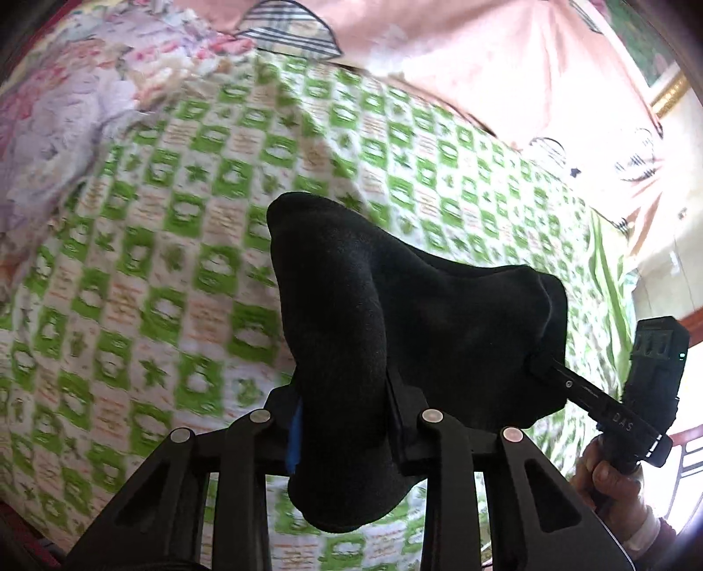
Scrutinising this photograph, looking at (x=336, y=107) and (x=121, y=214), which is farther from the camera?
(x=336, y=107)

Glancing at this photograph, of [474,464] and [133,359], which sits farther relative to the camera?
[133,359]

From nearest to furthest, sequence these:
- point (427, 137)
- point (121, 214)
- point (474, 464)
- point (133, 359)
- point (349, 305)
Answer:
point (474, 464) < point (349, 305) < point (133, 359) < point (121, 214) < point (427, 137)

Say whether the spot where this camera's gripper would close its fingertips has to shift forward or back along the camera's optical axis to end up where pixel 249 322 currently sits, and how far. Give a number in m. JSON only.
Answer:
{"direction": "forward", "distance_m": 0.075}

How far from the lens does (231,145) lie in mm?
237

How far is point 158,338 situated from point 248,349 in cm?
7.7

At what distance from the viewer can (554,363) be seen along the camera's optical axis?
0.15 m

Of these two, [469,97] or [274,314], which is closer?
[274,314]

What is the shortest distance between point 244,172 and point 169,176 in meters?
0.08

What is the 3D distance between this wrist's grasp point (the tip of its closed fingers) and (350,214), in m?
0.08

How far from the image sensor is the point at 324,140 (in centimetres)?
26.0

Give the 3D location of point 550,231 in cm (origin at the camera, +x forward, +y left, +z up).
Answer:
(41.1, -40.3, 12.5)

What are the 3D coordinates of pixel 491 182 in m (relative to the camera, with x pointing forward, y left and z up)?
(0.374, -0.241, 0.187)

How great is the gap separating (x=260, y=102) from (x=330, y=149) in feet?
0.41

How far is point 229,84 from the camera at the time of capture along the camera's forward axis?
25.6 cm

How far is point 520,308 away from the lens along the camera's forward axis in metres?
0.17

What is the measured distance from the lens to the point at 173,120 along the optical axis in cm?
21.6

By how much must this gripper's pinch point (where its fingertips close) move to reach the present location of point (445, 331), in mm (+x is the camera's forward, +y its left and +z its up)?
(21, -59, 13)

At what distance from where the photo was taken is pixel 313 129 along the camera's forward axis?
259 mm

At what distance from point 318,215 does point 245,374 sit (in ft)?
0.44

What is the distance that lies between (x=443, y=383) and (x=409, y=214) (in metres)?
0.21

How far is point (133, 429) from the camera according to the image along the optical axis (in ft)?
0.46

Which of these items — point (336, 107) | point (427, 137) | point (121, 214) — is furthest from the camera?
point (427, 137)

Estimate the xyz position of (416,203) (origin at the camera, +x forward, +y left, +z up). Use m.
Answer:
(0.313, -0.088, 0.112)

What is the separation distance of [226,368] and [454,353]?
16.1 centimetres

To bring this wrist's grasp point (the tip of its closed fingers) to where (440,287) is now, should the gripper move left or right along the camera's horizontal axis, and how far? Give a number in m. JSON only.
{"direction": "right", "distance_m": 0.058}

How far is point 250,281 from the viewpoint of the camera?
0.21m
